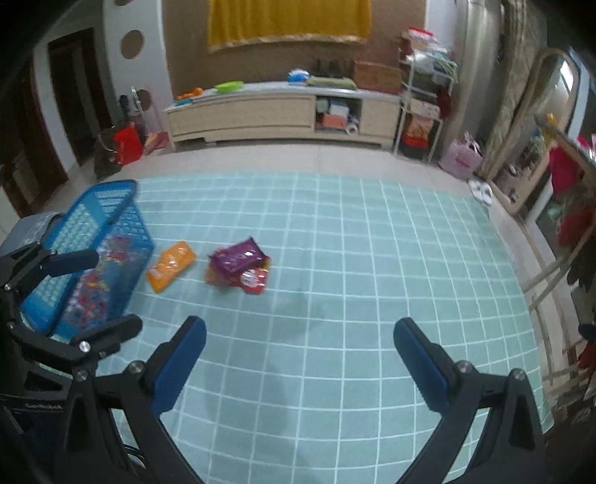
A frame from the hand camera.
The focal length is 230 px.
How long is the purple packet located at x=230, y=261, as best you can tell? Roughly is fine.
0.07 meters
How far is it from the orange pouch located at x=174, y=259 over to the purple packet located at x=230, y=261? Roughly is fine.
0.09 meters
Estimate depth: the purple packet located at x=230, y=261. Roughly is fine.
0.30 meters
